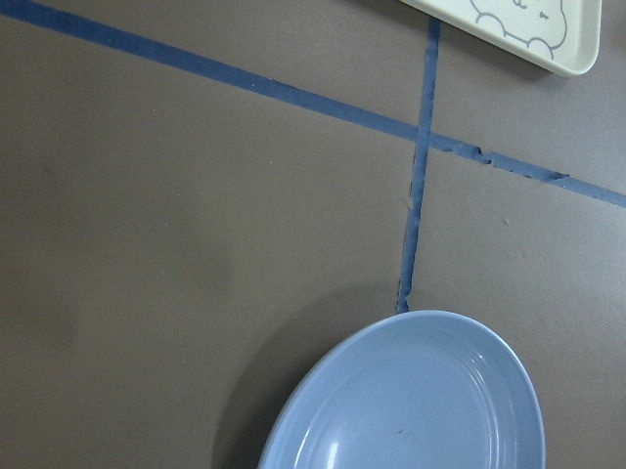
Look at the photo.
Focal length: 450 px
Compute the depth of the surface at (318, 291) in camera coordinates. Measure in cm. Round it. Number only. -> 26
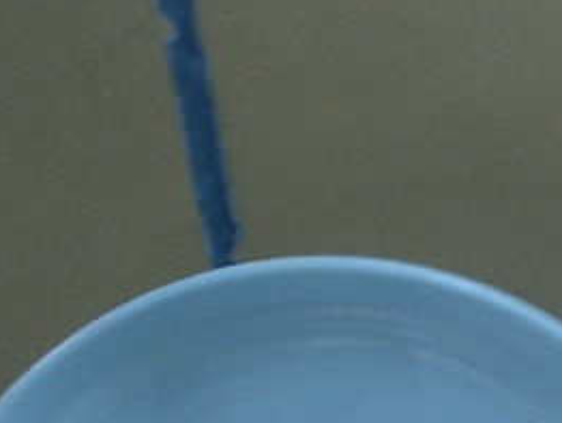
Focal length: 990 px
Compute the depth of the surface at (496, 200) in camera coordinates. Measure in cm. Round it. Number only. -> 23
